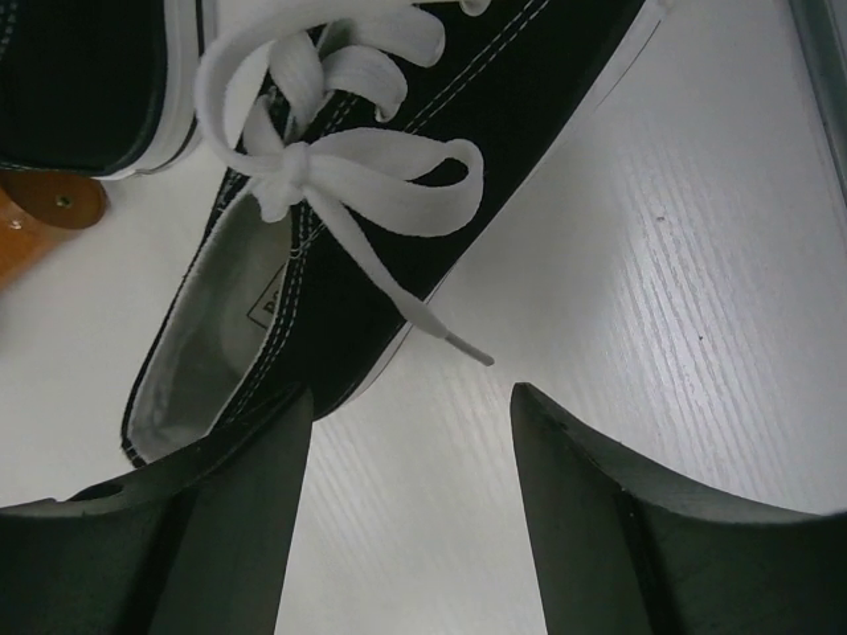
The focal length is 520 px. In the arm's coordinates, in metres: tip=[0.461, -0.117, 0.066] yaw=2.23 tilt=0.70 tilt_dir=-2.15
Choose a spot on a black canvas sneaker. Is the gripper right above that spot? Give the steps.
Black canvas sneaker: pixel (348, 109)
Going straight down, the gripper lands at: (443, 353)
Error right in the image ≈ -0.003 m
Error up in the image ≈ 0.071 m
Image right, in the arm's axes = (cos(yaw), sin(yaw)) = (cos(2.23), sin(2.23)) = (-0.612, 0.790)
Image up, in the arm's axes = (-sin(yaw), cos(yaw)) = (-0.790, -0.612)
Move = error right * image right + error up * image up = -0.003 * (-0.612, 0.790) + 0.071 * (-0.790, -0.612) = (-0.054, -0.046) m
Target = tip + move = (0.461, -0.117) + (-0.054, -0.046) = (0.407, -0.163) m
Length of the move = sqrt((-0.054)^2 + (-0.046)^2) = 0.071 m
Lined up (within 0.02 m)? 0.071 >= 0.02, so no
